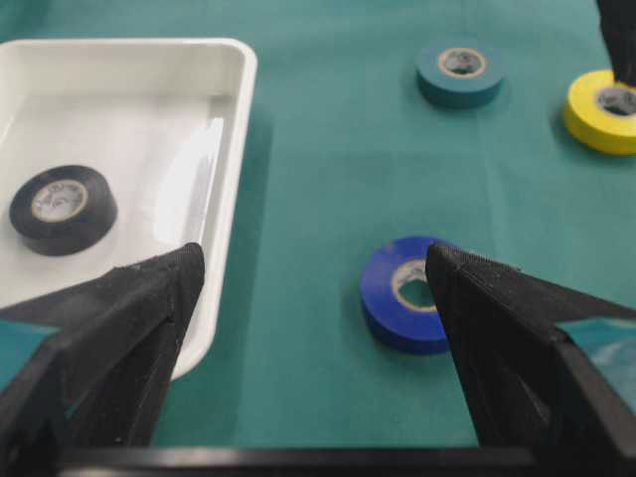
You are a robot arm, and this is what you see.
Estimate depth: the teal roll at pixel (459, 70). 51.5 centimeters.
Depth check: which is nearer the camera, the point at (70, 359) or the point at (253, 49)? The point at (70, 359).
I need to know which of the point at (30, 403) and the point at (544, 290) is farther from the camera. The point at (544, 290).
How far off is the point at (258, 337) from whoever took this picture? 39.0 centimeters.
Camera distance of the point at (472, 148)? 48.0 centimeters.
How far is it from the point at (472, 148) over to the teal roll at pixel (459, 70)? 7.8 centimeters.
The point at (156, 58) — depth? 51.0 centimeters.
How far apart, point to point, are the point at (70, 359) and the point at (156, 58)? 45.6 centimeters.
